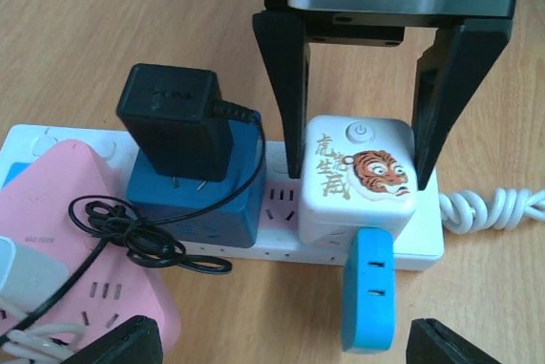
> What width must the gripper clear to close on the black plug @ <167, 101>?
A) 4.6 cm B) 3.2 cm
A
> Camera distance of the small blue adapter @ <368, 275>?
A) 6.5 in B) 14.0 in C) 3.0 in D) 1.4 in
A
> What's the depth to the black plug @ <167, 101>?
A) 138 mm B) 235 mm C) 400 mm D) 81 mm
A
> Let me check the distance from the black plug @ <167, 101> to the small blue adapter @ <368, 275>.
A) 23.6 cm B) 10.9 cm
B
